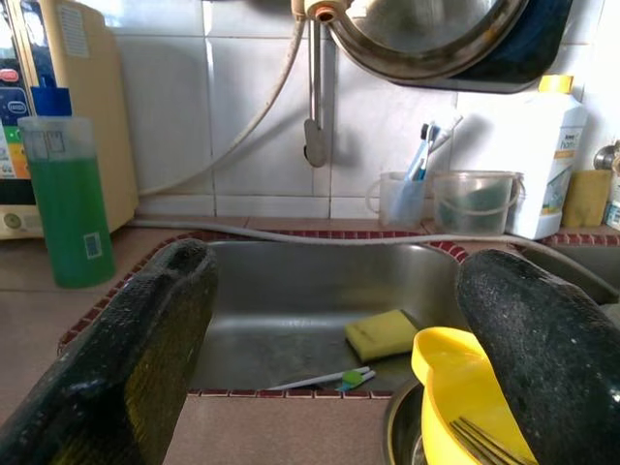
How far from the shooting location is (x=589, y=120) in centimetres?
62.0

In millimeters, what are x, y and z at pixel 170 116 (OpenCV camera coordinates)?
(-225, -176, 602)

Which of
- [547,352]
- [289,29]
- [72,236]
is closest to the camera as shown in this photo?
[547,352]

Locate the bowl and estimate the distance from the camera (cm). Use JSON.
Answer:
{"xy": [455, 397], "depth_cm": 22.2}

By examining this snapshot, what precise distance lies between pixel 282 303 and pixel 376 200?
0.749ft

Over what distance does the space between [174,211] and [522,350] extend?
0.635 meters

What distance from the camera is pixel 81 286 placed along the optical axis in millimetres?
410

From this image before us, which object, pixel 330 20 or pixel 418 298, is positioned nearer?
pixel 330 20

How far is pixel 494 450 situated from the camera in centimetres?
20.4

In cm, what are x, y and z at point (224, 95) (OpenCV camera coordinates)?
(-13.9, -20.6, 59.6)

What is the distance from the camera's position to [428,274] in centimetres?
56.9

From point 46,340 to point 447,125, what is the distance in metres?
0.518

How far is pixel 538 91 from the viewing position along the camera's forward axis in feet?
1.833

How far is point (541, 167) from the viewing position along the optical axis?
21.46 inches

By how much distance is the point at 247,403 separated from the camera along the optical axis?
26.3 centimetres

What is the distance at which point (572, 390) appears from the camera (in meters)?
0.064

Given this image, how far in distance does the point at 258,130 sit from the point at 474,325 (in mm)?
561

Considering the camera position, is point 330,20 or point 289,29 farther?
point 289,29
